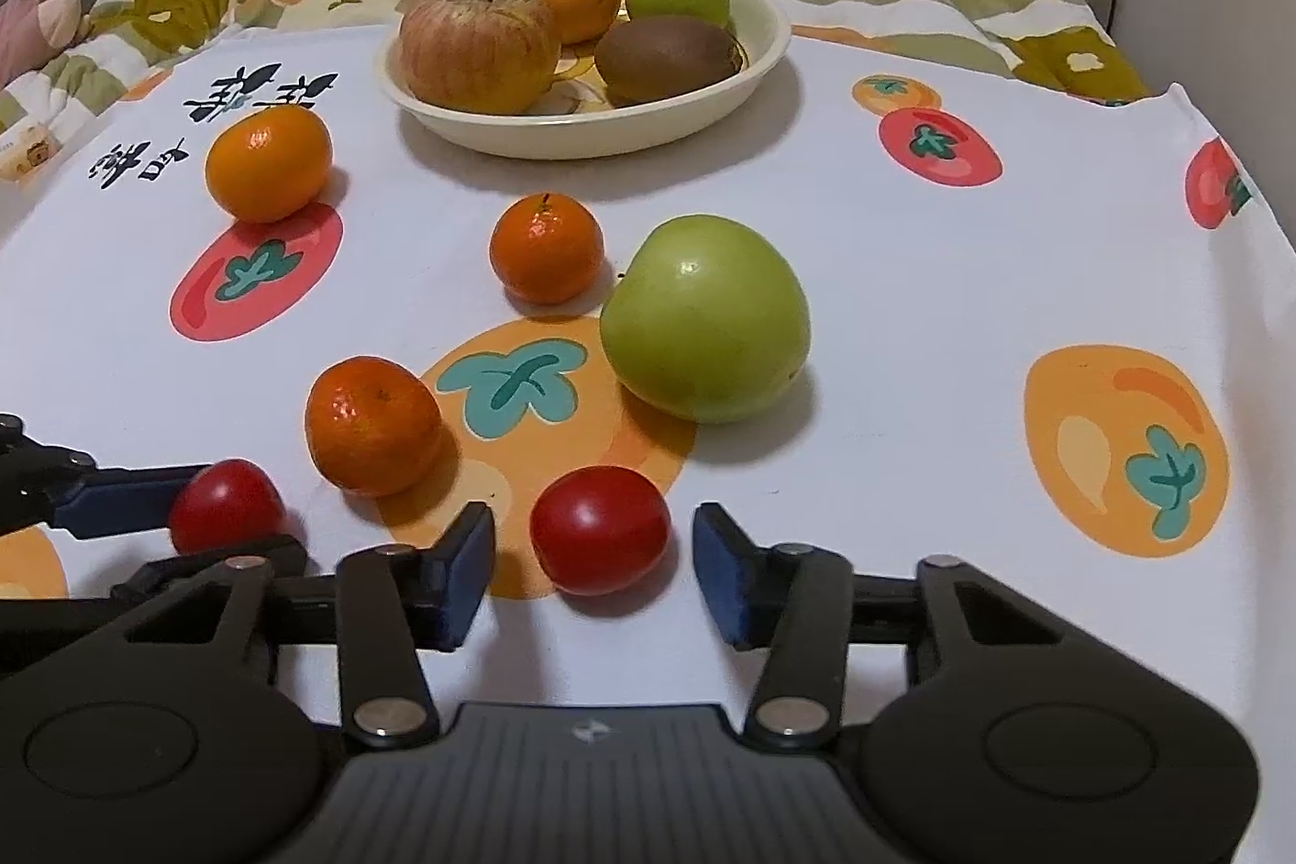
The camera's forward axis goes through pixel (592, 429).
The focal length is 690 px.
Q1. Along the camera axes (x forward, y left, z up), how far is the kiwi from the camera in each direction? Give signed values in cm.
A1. (26.8, -2.7, 12.6)

